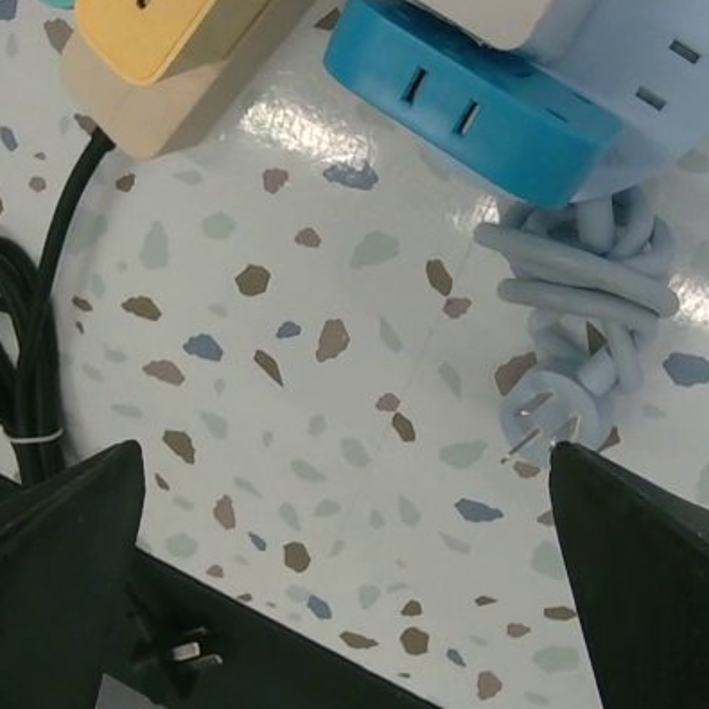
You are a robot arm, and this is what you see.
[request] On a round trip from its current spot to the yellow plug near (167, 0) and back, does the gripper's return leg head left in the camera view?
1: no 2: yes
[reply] 1
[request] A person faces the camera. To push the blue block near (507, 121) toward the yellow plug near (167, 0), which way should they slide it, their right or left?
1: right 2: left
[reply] 1
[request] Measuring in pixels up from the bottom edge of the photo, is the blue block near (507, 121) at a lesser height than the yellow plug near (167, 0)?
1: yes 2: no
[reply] 1
